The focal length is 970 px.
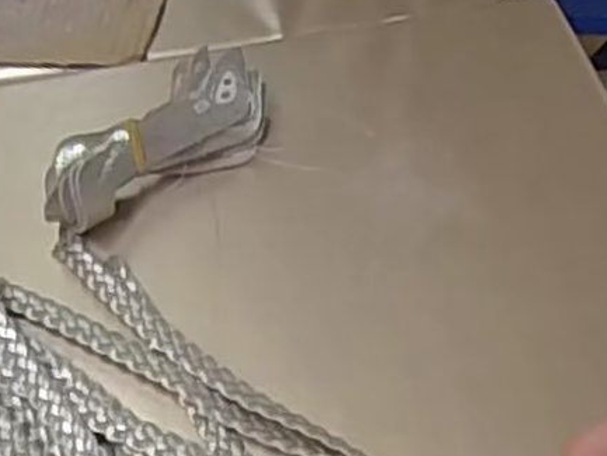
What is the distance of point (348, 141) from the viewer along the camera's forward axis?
0.496 metres

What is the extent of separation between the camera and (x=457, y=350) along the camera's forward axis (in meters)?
0.412

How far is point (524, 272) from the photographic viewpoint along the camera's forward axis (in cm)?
43.5

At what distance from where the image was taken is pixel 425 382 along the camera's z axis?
15.88 inches

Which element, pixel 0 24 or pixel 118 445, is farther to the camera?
pixel 0 24

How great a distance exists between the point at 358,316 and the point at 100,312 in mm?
111

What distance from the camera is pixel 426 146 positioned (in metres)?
0.488

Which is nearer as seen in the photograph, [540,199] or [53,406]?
[53,406]

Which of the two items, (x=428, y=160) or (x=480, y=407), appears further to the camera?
(x=428, y=160)

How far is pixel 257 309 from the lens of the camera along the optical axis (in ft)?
1.403

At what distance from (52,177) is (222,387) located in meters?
0.136

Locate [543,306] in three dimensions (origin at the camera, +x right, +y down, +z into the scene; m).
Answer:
(0.105, 0.034, 0.421)

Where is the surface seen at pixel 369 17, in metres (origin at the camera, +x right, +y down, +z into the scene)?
(0.038, -0.123, 0.558)

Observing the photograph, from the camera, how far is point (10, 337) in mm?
413

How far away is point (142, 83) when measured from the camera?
1.757 feet

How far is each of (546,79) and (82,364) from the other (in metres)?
0.276

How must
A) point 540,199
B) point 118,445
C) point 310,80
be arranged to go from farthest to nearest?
point 310,80, point 540,199, point 118,445

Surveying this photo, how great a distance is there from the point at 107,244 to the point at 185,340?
0.070 metres

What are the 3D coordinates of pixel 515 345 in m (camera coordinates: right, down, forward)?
(0.090, 0.050, 0.411)

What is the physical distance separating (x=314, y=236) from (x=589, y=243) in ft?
0.417

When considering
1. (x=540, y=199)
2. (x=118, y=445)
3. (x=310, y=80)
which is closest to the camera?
(x=118, y=445)

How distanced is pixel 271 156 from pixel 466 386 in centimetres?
15.7

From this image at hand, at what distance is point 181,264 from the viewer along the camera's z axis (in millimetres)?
447
